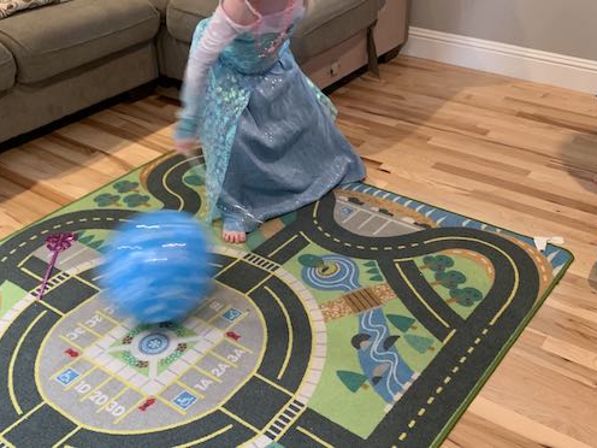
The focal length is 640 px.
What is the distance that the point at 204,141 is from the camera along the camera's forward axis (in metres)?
2.12

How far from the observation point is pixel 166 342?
5.51 ft

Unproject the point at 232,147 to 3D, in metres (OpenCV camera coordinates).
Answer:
(-0.21, -0.25, 2.06)

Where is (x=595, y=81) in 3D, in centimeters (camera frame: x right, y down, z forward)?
(143, -69, 303)

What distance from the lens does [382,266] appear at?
1939mm

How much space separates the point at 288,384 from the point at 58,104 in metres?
1.69

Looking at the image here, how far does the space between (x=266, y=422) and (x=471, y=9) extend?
101 inches

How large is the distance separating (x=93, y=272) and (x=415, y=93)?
6.12 ft

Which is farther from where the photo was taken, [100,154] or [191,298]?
[100,154]

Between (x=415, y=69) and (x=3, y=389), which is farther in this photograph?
(x=415, y=69)

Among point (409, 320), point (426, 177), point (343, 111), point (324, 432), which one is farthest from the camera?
point (343, 111)

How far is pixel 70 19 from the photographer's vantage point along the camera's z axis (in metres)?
2.50

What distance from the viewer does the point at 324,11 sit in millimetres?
2680

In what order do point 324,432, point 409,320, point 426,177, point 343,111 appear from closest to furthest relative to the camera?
point 324,432
point 409,320
point 426,177
point 343,111

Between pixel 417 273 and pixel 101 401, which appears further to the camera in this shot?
pixel 417 273

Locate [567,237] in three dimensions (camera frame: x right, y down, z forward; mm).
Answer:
(882, 45, 2066)

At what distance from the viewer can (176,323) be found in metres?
1.74

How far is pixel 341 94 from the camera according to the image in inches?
122

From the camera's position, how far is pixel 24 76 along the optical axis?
242 centimetres

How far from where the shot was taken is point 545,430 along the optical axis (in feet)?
4.76

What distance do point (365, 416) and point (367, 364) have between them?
0.16 meters

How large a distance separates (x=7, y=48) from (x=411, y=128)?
1636mm

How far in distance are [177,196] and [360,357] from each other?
3.25 ft
